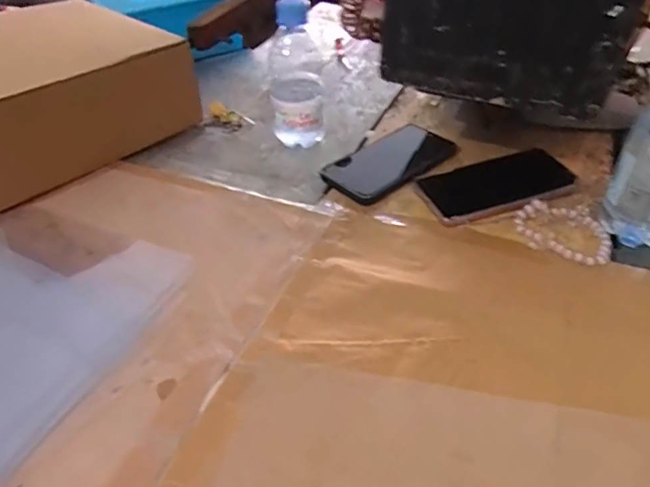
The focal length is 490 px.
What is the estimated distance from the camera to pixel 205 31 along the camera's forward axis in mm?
600

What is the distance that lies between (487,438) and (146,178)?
429mm

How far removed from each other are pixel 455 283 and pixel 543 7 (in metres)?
0.23

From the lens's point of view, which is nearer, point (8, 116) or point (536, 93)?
point (536, 93)

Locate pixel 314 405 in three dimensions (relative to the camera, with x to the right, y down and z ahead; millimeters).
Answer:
(-7, 112, 343)

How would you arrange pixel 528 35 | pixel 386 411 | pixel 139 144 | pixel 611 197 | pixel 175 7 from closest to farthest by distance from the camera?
pixel 386 411 → pixel 528 35 → pixel 611 197 → pixel 139 144 → pixel 175 7

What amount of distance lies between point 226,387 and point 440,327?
16.6cm

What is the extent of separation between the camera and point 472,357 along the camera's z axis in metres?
0.36

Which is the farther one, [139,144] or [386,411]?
[139,144]

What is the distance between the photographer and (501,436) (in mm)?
319

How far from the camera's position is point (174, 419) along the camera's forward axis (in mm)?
341

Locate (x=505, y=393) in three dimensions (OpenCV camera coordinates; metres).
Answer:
(0.127, 0.105, 0.341)

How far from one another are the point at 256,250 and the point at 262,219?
44mm

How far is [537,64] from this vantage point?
1.335 ft

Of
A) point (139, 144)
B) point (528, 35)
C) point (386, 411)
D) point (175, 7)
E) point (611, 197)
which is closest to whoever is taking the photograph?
point (386, 411)

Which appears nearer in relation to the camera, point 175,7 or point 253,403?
point 253,403

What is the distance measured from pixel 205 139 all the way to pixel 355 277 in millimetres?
303

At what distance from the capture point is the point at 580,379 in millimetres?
346

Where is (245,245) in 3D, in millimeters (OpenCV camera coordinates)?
(-73, 2, 461)

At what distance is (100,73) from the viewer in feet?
1.72

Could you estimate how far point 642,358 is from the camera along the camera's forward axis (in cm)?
35.6

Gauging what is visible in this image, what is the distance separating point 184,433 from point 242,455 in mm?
43

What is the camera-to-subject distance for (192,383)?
1.172 ft
